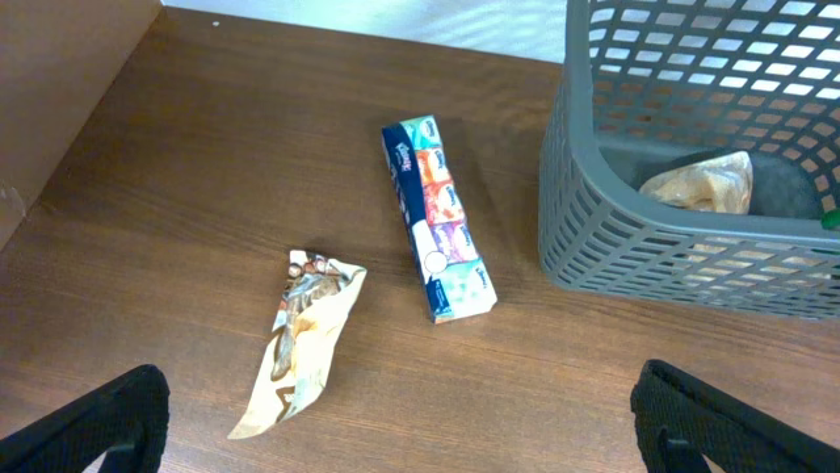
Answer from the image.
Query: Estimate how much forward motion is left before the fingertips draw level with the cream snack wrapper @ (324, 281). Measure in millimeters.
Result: Roughly 337 mm
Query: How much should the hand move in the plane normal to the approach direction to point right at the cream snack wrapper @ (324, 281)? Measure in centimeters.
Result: 10.8 cm left and 18.3 cm down
